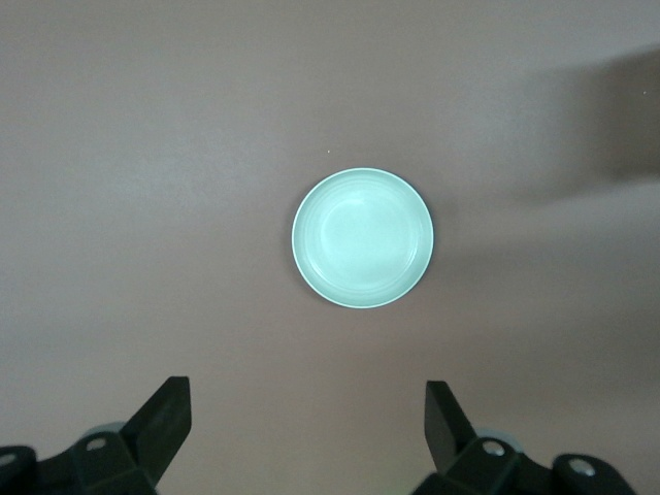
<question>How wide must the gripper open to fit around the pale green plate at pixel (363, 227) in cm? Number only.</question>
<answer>18</answer>
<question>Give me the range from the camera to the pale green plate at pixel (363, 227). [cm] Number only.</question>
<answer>53</answer>
